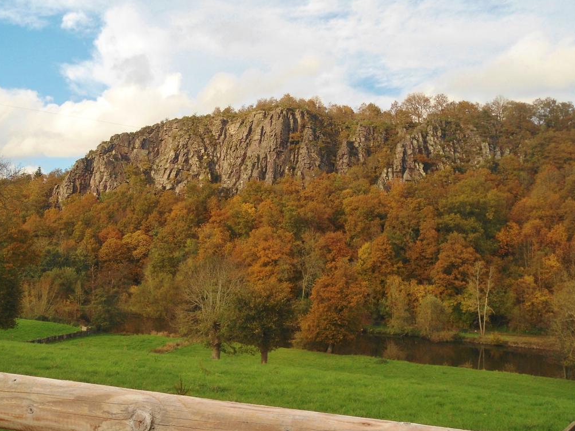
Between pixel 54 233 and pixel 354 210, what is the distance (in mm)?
47193

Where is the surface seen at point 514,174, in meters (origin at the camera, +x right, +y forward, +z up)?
(35.06, 72.31, 6.44)

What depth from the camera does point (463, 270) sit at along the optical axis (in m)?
51.4

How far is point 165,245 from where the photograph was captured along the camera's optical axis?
63818 mm

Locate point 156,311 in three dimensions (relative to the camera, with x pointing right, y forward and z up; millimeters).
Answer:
(-14017, 48302, -10261)

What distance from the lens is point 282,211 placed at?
65.9 meters

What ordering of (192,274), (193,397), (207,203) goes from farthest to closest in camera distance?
(207,203) → (192,274) → (193,397)

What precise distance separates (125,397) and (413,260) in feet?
179

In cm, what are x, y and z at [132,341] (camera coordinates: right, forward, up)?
(-1182, 3442, -954)

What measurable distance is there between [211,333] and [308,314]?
11288 mm

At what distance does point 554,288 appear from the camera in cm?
4820

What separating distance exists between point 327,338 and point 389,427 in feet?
106

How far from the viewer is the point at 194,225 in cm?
7124

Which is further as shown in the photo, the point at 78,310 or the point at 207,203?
the point at 207,203

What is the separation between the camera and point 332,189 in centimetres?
7311

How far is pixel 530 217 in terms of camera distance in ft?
187

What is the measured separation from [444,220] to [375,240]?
8.64m

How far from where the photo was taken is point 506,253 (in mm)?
55866

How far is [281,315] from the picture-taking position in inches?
1034

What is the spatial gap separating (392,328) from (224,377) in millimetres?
37315

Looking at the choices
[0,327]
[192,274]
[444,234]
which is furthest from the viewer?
[444,234]

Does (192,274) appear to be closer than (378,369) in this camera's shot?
No

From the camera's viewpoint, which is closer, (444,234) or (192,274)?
(192,274)
